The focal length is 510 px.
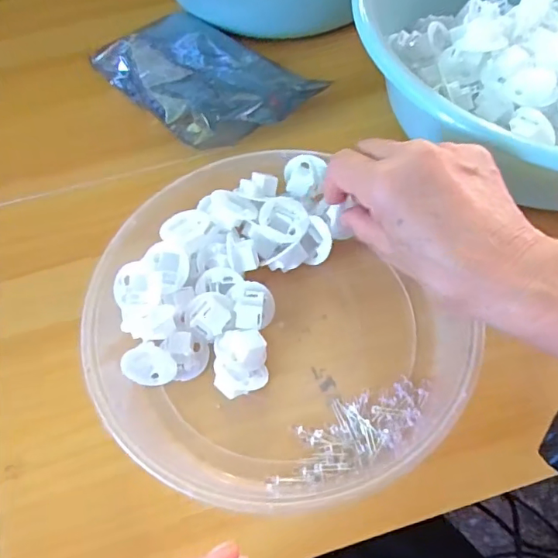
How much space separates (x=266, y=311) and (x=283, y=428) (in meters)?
0.07

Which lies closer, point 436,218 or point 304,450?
point 436,218

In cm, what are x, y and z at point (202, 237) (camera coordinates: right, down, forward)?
(-5.0, -2.7, 33.0)

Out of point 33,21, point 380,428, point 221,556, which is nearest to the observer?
point 221,556

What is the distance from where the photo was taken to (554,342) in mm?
230

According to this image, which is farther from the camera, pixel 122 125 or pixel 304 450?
pixel 122 125

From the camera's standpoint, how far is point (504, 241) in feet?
0.77

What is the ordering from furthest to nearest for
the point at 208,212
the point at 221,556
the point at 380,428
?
1. the point at 208,212
2. the point at 380,428
3. the point at 221,556

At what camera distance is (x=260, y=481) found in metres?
0.28

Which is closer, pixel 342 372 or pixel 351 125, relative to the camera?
pixel 342 372

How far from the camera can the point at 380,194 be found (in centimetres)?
25.5

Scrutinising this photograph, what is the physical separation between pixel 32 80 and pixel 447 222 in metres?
0.43

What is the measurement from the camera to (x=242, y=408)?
0.31 metres

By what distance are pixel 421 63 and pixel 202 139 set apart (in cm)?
18.2

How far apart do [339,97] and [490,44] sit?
11.4 cm

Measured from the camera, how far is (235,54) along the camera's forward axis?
45.9 cm

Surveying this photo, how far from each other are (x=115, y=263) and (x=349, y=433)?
6.99 inches

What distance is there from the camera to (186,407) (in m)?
0.31

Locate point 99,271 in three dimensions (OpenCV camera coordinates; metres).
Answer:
(-0.111, -0.005, 0.313)

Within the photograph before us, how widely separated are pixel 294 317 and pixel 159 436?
11.2 centimetres

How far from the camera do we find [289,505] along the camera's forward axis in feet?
0.81

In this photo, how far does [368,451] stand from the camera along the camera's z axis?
286mm

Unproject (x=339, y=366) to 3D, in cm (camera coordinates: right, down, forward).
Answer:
(3.8, 5.5, 31.8)
